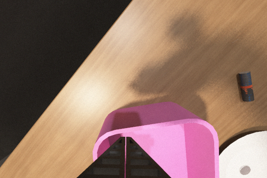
| the battery lateral offset from the fingertips | Right: 19.8 centimeters |
| the battery vert. offset from the gripper's centerline, wrist cam | Up: 3.8 centimeters |
| end effector approach distance the plate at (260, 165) | 11.4 centimeters |
| the coin along-axis offset from the gripper tips | 11.1 centimeters |
